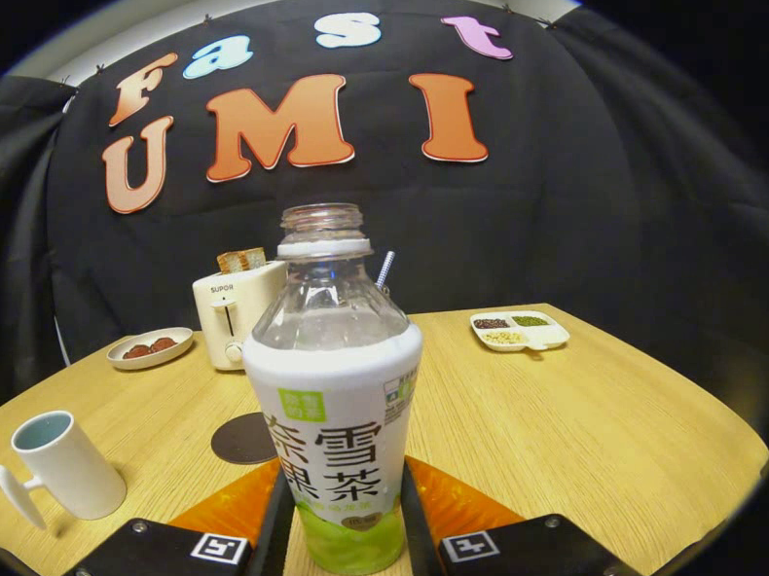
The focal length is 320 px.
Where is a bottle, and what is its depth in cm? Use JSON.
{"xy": [332, 346], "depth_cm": 8.3}
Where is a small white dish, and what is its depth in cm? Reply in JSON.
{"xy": [125, 363], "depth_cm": 47.5}
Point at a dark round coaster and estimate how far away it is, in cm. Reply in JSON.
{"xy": [241, 441], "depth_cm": 28.0}
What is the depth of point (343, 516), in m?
0.108
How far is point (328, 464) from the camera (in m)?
0.095
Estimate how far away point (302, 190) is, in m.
0.597
